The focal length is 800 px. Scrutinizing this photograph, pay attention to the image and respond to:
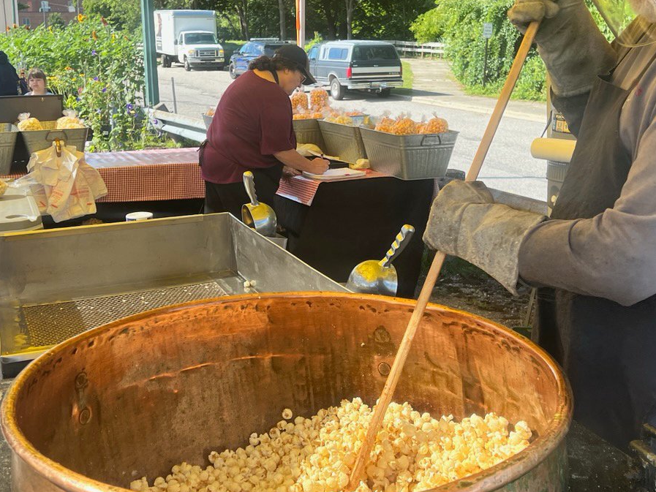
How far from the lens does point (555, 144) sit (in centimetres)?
430

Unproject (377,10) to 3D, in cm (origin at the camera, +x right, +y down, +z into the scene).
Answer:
(107, -505, 1685)

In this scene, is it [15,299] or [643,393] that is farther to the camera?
[15,299]

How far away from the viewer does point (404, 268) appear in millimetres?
5559

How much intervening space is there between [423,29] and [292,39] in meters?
6.18

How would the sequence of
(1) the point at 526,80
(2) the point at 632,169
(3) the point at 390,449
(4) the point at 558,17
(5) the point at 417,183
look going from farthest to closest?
(1) the point at 526,80, (5) the point at 417,183, (4) the point at 558,17, (3) the point at 390,449, (2) the point at 632,169

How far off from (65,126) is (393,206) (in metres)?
2.36

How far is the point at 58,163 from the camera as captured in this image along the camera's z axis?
13.0ft

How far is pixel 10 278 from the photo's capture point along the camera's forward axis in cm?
262

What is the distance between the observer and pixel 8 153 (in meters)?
4.99

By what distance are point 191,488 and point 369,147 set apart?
14.2ft

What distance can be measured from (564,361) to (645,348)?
18cm

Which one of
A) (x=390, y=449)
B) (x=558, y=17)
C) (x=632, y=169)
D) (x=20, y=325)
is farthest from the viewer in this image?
(x=20, y=325)

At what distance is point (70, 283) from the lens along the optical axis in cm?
271

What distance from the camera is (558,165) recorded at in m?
4.79

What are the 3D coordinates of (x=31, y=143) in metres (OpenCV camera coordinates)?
(-1.89, -0.66, 5.11)

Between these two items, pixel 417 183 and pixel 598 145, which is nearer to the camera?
pixel 598 145

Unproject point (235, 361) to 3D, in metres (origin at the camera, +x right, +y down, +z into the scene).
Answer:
(-0.18, 0.22, 1.56)

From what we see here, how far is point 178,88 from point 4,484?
21.8m

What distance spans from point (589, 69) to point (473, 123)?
30.7ft

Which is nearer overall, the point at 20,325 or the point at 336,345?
the point at 336,345

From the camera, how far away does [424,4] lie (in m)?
16.1

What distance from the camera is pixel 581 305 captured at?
1.41m
